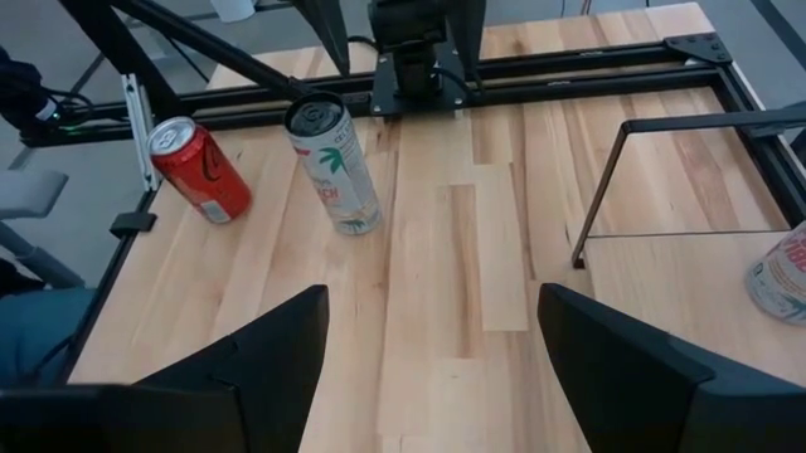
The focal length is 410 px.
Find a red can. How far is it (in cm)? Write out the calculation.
Position in the image: (192, 162)
Opposite edges: (160, 125), (239, 214)
Apparent span = sqrt((239 - 160)^2 + (214 - 125)^2) = 119 px
Real span ≈ 13.1 cm
Distance = focal length * real span / apparent span = 410 * 13.1 / 119 = 45.1 cm
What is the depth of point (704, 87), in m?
0.503
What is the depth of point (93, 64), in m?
2.439
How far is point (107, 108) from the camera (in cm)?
65.8
